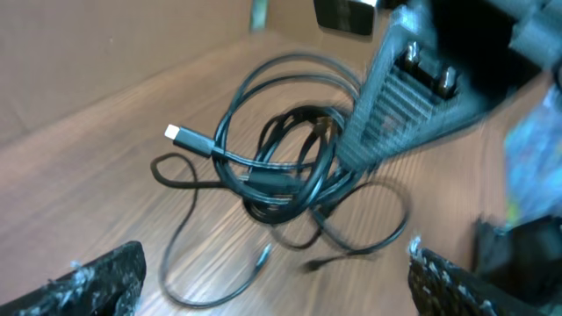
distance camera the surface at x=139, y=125 Looks like 54.9 centimeters.
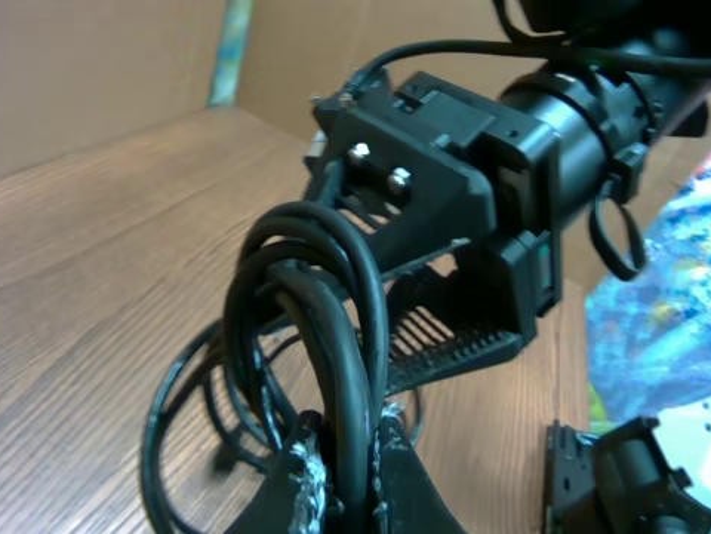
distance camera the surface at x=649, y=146 Looks like 18.4 centimeters.
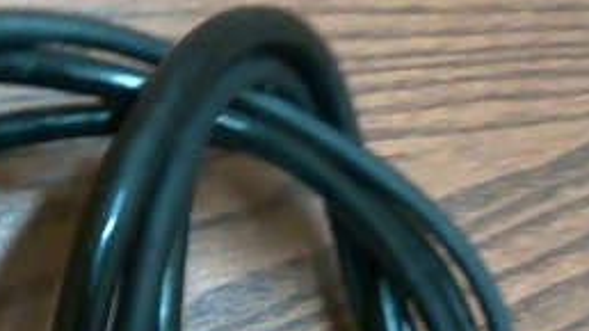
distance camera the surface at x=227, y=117 Looks like 9.7 centimeters.
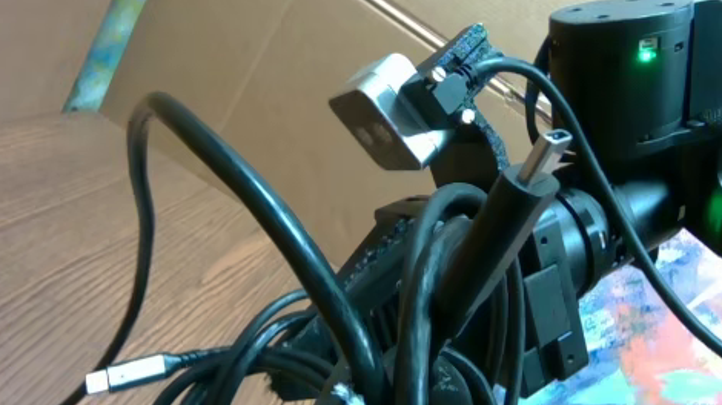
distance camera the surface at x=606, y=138 Looks like 21.3 centimeters.
